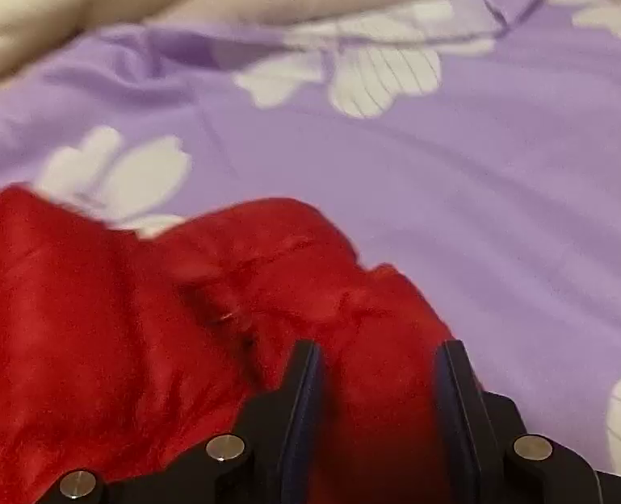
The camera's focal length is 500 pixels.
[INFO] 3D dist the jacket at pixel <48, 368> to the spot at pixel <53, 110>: 34.9 cm
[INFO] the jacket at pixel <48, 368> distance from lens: 10.3 cm
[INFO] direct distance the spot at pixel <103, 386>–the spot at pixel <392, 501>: 6.9 cm
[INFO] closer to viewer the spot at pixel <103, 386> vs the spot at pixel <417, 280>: the spot at pixel <103, 386>
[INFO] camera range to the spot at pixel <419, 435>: 10.7 cm
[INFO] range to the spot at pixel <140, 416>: 10.7 cm
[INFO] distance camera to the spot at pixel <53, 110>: 37.7 cm
